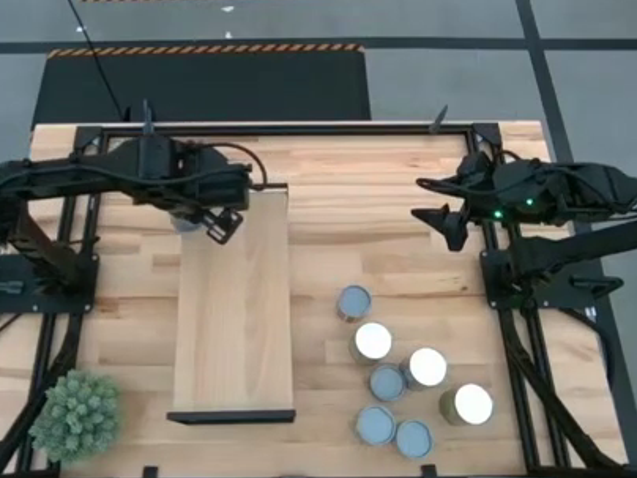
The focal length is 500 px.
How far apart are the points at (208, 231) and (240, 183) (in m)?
0.141
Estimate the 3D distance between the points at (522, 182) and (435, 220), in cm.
16.4
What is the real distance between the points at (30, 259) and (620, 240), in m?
0.981
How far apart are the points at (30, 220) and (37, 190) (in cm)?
17.4
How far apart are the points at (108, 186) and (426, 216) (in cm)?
48.0
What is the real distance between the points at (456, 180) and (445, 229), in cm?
13.8
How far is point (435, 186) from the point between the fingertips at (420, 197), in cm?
3.7
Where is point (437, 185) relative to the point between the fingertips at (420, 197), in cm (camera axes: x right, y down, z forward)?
3.2, -2.2, 0.8
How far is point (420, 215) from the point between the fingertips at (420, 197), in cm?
4.9
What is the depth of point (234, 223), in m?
0.766
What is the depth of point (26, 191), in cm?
62.1
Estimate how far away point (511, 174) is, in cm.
66.5
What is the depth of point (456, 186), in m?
0.840
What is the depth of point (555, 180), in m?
0.643
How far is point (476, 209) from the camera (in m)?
0.760
